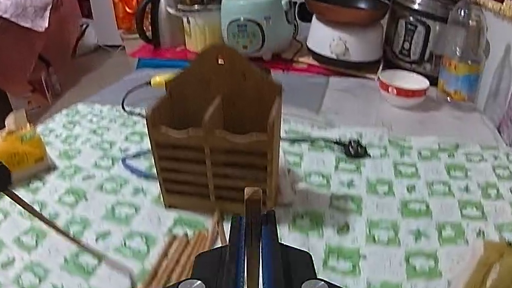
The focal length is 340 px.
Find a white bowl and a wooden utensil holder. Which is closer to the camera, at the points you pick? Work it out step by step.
White bowl: pixel (403, 90), depth: about 66.2 cm
Wooden utensil holder: pixel (215, 122), depth: about 37.1 cm
Depths: 37.1 < 66.2
Answer: wooden utensil holder
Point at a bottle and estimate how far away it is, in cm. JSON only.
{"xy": [463, 43], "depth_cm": 64.9}
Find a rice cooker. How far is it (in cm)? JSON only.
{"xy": [418, 8], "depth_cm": 77.2}
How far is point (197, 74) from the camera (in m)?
0.388
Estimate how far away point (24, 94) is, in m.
1.705
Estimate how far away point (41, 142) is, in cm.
46.6
